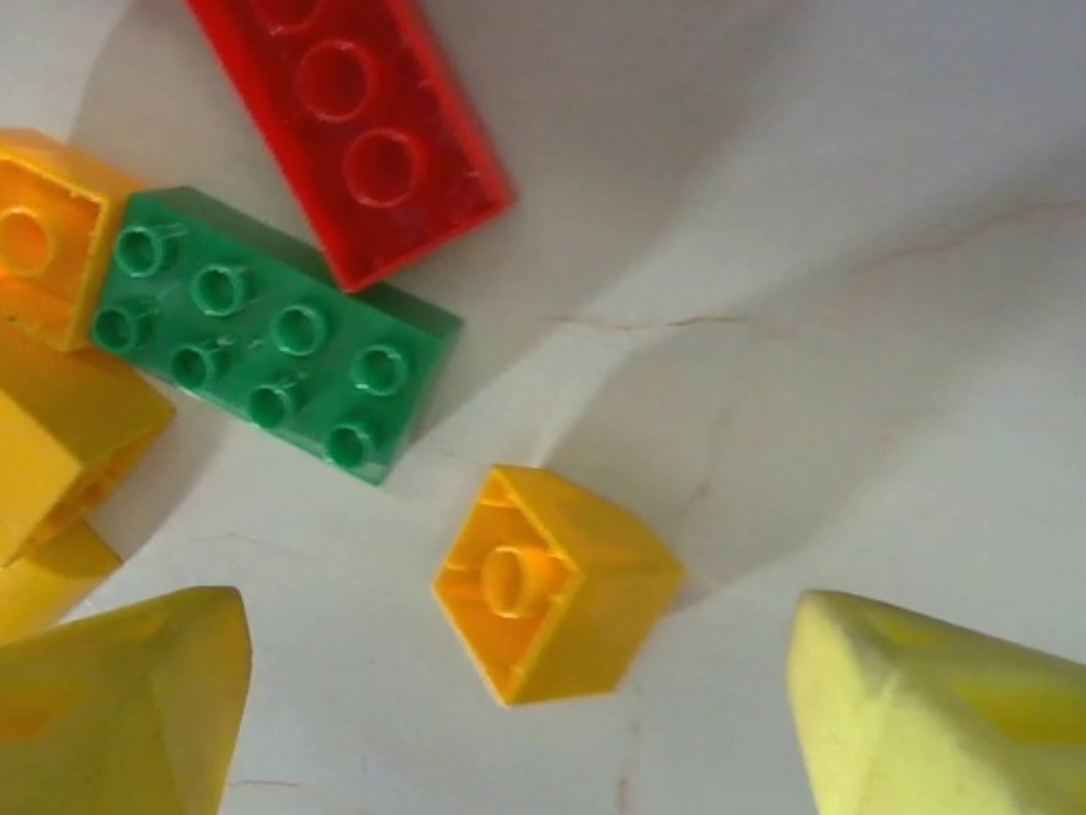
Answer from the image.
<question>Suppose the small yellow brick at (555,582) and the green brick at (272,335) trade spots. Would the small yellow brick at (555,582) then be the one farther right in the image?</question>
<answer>no</answer>
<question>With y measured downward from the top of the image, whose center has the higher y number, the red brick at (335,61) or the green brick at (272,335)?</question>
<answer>the green brick</answer>
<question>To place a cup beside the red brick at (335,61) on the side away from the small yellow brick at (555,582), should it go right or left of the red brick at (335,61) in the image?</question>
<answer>left</answer>
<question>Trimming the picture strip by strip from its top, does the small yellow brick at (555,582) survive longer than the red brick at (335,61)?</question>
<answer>yes</answer>
